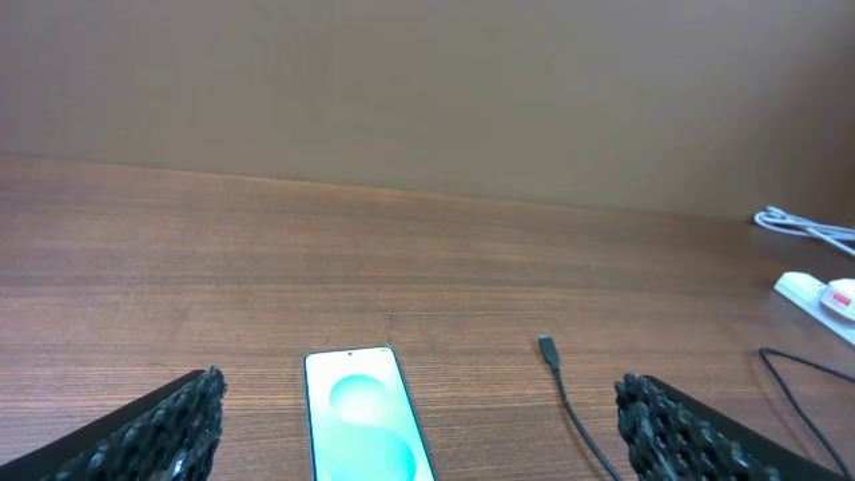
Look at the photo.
- gripper lateral delta to the phone at pixel (366, 442): Left by 3.7 cm.
- Vertical direction from the gripper axis to the phone at pixel (366, 442) in wrist view: Down.
